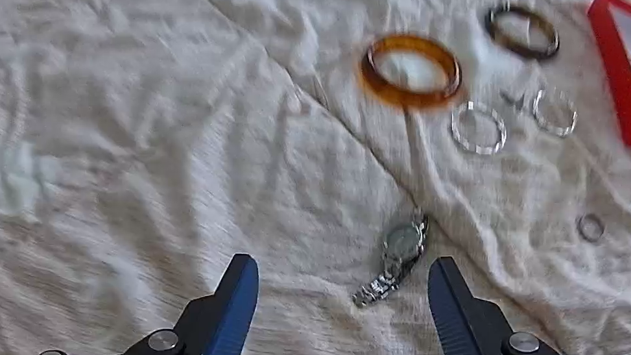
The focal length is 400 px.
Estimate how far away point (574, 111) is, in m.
0.277
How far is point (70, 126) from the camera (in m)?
0.236
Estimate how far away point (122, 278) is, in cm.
18.8
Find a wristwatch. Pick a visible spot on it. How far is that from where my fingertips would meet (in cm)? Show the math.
Where the fingertips would meet: pixel (342, 265), depth ≈ 13.1 cm
Wristwatch: pixel (396, 260), depth ≈ 21.7 cm
Ahead = object depth - fingertip depth = 21.7 - 13.1 = 8.6 cm
Right of the fingertips ≈ 3.0 cm
Down from the fingertips ≈ 2.0 cm
Total distance = sqrt(ahead^2 + right^2 + down^2) = sqrt(8.6^2 + 3.0^2 + 2.0^2) = 9.3 cm
